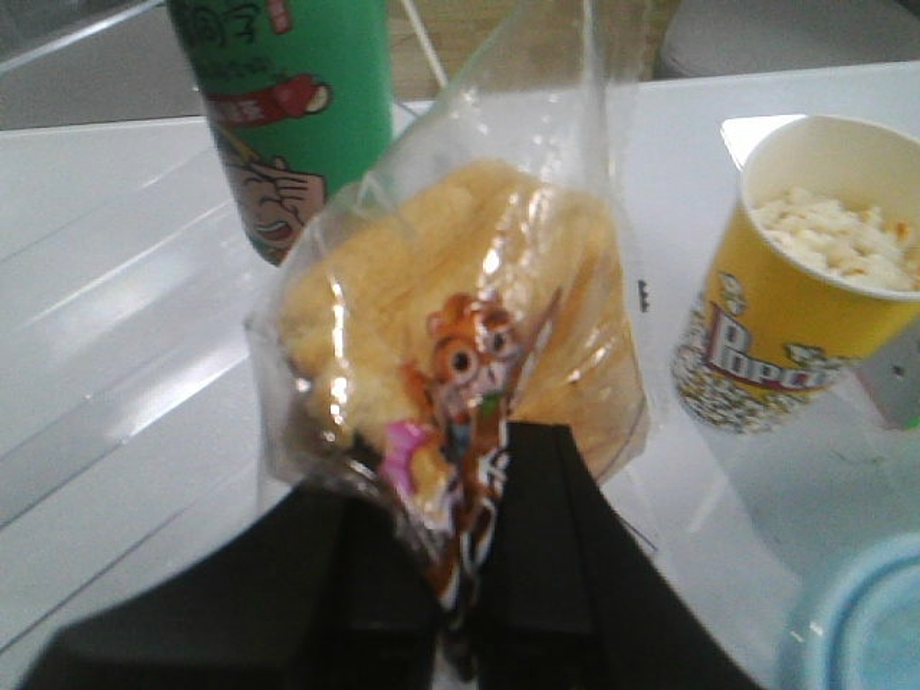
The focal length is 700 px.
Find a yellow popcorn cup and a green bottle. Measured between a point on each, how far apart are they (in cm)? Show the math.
Yellow popcorn cup: pixel (774, 331), depth ≈ 36.1 cm
Green bottle: pixel (292, 72), depth ≈ 20.6 cm
Difference in the image plane ≈ 22.3 cm
Depth difference = 36.1 − 20.6 = 15.5 cm
Straight-line distance = √(difference in the image plane² + depth difference²) = √(22.3² + 15.5²) = 27.2 cm
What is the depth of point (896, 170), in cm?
35.7
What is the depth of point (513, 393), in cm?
10.9
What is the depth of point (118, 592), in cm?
39.8
